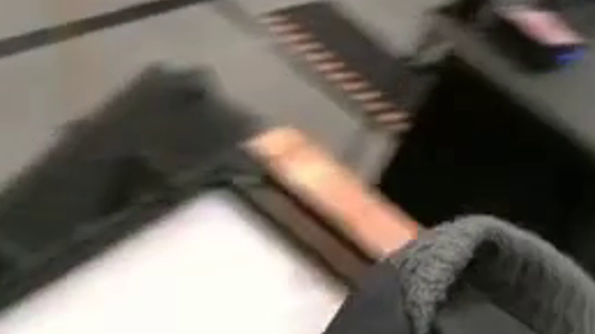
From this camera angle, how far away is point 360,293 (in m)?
0.09

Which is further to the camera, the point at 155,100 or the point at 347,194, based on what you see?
the point at 155,100

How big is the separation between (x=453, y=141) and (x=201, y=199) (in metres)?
0.54

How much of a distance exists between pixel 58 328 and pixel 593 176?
78.1 centimetres

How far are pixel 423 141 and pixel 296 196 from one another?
1.386ft

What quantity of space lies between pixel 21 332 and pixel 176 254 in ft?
0.62

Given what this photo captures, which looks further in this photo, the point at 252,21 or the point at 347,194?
the point at 252,21

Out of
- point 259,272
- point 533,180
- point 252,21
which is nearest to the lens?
point 259,272

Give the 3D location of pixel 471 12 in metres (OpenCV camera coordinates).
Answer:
(0.297, -0.263, 1.265)

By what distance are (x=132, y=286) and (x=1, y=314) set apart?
12.8 cm

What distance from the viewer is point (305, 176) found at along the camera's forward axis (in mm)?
983

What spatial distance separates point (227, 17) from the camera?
310.6cm

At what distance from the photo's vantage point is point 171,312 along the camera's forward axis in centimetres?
74.7

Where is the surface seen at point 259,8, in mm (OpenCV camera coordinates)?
(-162, -688, 3265)

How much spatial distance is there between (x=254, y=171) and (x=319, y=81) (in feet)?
6.80

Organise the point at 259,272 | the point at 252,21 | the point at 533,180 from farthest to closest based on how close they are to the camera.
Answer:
the point at 252,21, the point at 533,180, the point at 259,272

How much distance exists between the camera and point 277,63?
298.7cm

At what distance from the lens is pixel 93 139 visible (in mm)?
1207

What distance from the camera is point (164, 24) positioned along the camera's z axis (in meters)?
2.89

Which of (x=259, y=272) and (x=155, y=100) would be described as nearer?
(x=259, y=272)

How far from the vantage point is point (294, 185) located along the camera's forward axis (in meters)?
0.96

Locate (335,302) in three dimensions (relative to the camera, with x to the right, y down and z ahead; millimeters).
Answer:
(44, 155, 844)

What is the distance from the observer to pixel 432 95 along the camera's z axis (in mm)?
1264
